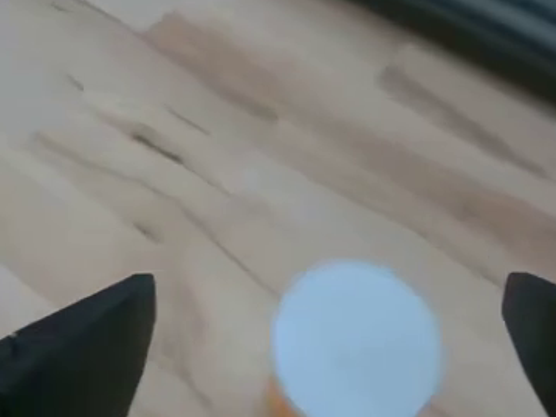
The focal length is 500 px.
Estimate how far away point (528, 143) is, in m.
0.253
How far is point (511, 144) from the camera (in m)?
0.252
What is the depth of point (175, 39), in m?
0.267
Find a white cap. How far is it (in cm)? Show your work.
Pixel: (355, 334)
Edge pixels: (292, 287), (417, 412)
Span in the image = sqrt((417 - 292)^2 + (412 - 287)^2) = 177 px
Real span: about 4.3 cm
Depth = focal length * real span / span in the image = 500 * 4.3 / 177 = 12.1 cm
